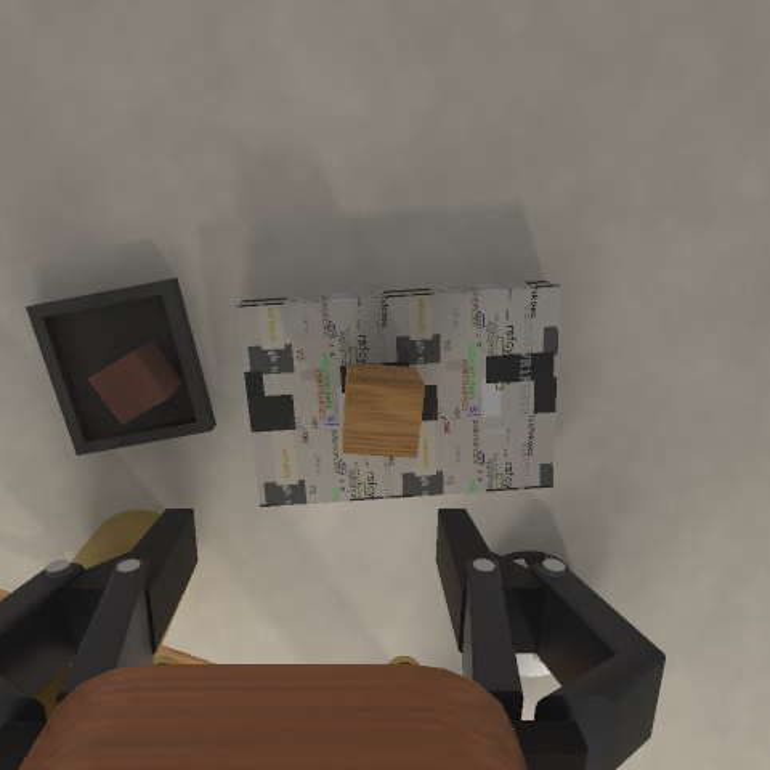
Is the cube @ (137, 382) inside 5 inches of the manipulator's finger tips? Return a boolean. -> false
Is the book @ (462, 369) inside 20 inches of the manipulator's finger tips? Return a boolean. -> true
Is the block @ (382, 411) inside 4 inches of the manipulator's finger tips? Return a boolean. -> false
Is the tray @ (105, 339) inside 20 inches of the manipulator's finger tips? Return a boolean. -> true
Is the spot at pixel (510, 161) inside 5.6 inches of the manipulator's finger tips? Return a boolean. -> false
Is the spot at pixel (403, 145) inside 20 inches of the manipulator's finger tips? Return a boolean. -> true
